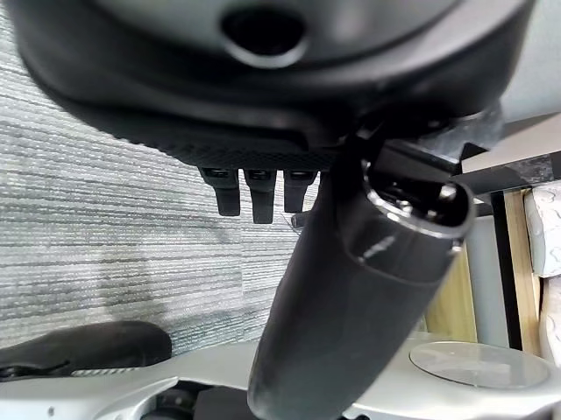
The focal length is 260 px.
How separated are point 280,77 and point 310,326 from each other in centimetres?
5.2

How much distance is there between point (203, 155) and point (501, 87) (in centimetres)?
6.9

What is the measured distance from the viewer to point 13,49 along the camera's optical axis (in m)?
0.217

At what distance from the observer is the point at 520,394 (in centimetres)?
14.2

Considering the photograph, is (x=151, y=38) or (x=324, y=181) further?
(x=324, y=181)

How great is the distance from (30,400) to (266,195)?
16.9cm

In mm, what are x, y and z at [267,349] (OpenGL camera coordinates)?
(-7, -36, -74)

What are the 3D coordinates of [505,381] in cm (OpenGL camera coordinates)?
(12.4, -9.4, -15.5)

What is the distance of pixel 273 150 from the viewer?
6.8 cm

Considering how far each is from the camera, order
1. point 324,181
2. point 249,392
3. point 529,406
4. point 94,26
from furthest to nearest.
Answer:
point 529,406 → point 249,392 → point 324,181 → point 94,26

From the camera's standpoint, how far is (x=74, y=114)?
0.053 metres

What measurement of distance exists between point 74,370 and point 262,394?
0.577ft

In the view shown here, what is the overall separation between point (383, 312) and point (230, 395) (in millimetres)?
125

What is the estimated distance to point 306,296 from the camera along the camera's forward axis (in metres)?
0.061

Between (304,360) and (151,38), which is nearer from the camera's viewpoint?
(151,38)

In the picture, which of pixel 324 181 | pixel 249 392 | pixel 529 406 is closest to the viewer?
pixel 324 181

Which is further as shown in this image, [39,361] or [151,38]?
[39,361]

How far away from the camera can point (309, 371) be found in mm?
67

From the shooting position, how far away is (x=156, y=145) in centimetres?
6.3

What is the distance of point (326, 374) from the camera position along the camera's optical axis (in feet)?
0.219

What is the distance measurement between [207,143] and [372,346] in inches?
2.34

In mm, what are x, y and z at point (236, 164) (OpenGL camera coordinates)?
(-17, 17, -80)

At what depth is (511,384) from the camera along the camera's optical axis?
0.151 m
